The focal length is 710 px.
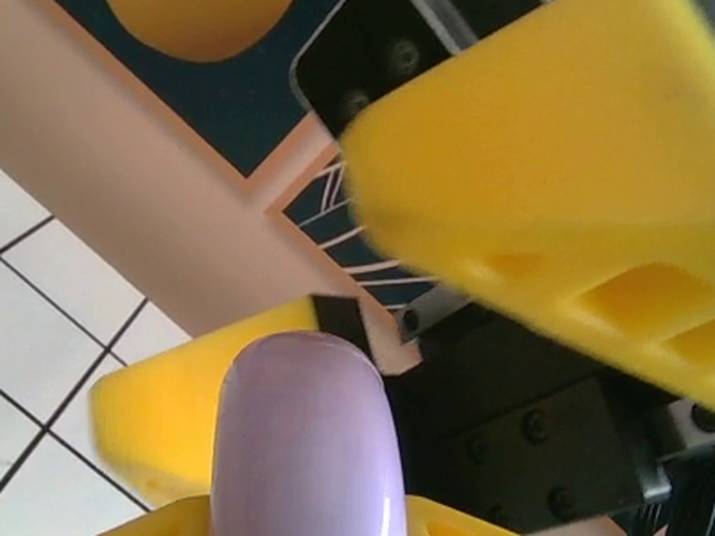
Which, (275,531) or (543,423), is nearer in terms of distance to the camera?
(275,531)

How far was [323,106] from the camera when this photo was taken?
0.602 feet

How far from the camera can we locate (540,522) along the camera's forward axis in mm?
141

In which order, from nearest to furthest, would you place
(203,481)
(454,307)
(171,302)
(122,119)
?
1. (203,481)
2. (454,307)
3. (122,119)
4. (171,302)

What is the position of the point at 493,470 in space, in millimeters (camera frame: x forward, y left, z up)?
(152, -28, -43)

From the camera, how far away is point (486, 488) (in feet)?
0.501

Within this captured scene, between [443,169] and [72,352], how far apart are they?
440 mm

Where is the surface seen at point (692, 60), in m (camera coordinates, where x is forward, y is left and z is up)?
(0.069, -0.031, 0.019)

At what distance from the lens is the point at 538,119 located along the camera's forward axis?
70mm

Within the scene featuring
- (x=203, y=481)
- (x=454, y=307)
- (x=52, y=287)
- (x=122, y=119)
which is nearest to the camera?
(x=203, y=481)

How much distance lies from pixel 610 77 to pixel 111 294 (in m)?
0.518

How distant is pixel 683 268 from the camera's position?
2.73 inches

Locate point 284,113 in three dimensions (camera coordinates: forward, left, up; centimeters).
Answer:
(59.7, 6.3, 13.0)

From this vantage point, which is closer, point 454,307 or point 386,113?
point 386,113

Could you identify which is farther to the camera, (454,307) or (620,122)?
(454,307)

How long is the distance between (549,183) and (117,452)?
0.300 ft

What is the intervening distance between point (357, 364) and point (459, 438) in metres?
0.088

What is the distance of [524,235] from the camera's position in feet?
0.220

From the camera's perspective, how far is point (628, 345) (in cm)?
8.0

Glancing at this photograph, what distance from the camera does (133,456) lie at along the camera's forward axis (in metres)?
0.124

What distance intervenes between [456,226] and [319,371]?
21mm

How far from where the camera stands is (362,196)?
7.0cm
